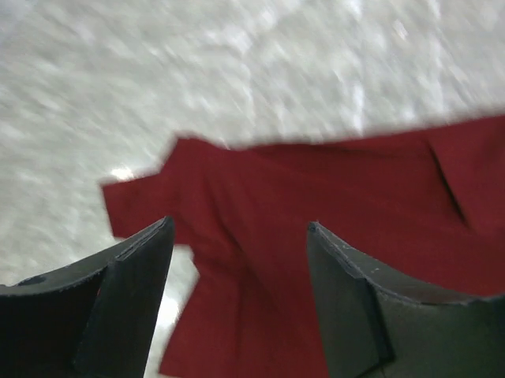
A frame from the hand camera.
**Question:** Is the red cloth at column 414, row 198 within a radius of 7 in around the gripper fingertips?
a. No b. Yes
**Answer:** a

